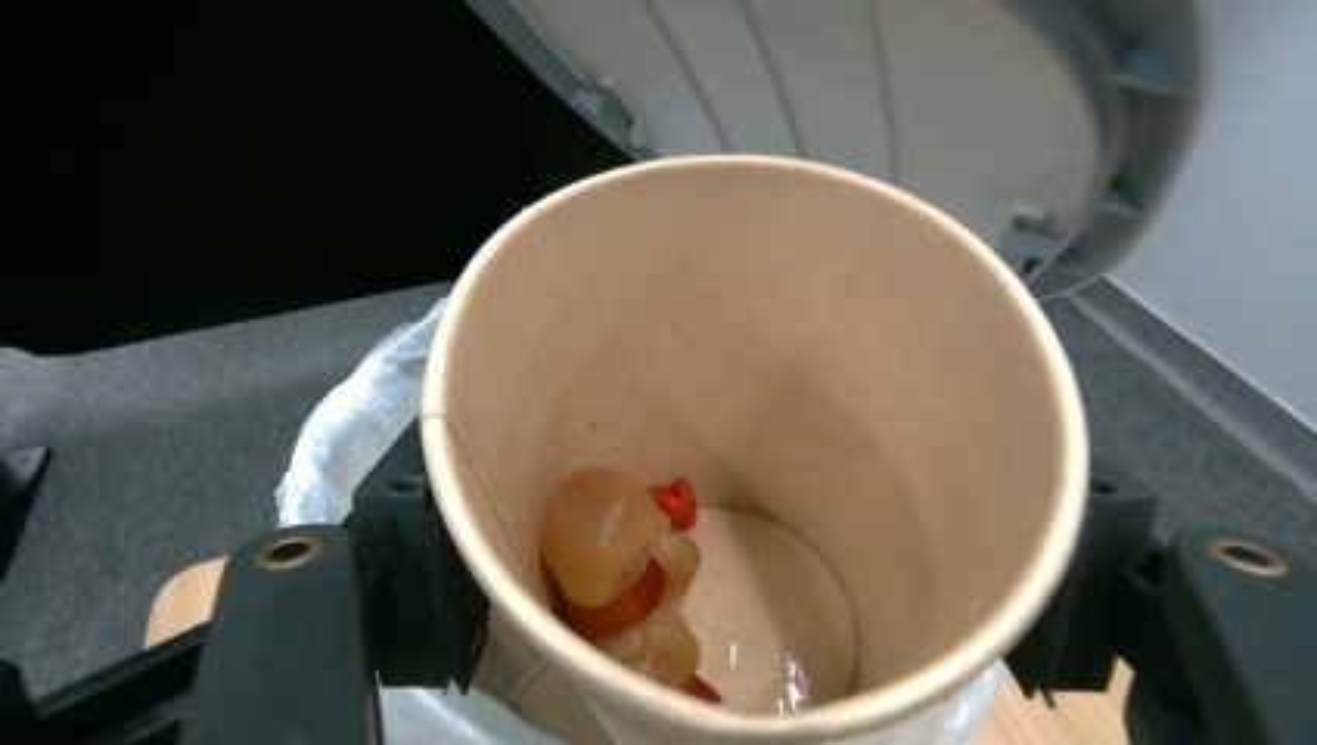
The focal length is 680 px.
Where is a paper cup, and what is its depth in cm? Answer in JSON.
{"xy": [734, 324], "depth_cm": 12.8}
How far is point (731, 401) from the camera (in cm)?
14.7
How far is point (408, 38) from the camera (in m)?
0.987
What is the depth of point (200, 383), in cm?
144.0
